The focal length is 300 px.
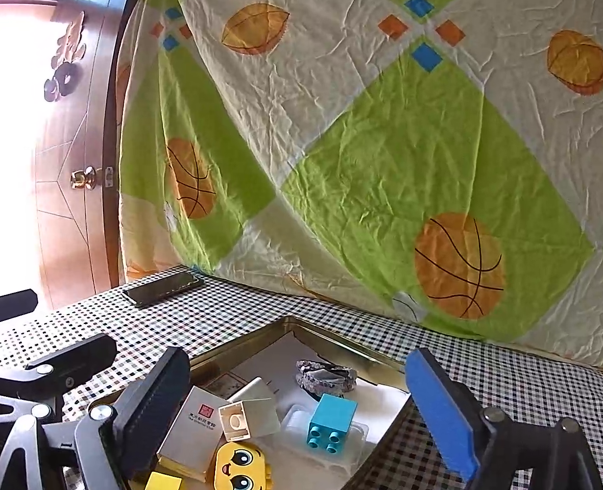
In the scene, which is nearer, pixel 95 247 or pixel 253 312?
pixel 253 312

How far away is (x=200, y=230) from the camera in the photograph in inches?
22.67

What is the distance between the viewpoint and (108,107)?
23.44 inches

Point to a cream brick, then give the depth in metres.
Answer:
(246, 414), 0.211 metres

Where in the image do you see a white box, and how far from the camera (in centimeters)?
[194,425], 20.4 centimeters

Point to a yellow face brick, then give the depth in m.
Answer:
(241, 472), 0.172 m

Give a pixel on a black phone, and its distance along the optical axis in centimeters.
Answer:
(162, 287), 53.6 centimeters

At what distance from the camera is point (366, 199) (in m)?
0.444

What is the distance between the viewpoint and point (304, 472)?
204 millimetres

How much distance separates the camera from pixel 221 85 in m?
0.496

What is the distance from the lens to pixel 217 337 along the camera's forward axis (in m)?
0.409

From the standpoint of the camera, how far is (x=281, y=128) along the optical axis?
0.471 m

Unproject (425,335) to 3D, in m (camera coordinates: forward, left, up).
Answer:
(0.458, -0.209, -0.148)

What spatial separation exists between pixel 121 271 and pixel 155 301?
328 mm

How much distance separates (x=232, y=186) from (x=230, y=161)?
48 mm

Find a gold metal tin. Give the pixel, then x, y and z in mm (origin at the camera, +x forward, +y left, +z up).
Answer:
[239,351], at (339, 74, -126)

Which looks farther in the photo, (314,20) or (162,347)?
(314,20)

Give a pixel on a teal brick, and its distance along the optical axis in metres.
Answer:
[332,423], 0.204 metres

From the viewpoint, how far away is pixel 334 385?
286mm

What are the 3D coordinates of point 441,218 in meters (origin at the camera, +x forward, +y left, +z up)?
(0.402, -0.202, 0.041)

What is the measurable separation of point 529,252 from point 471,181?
0.139 m

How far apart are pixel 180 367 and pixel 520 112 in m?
0.487

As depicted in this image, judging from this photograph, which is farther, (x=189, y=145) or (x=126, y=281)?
(x=126, y=281)
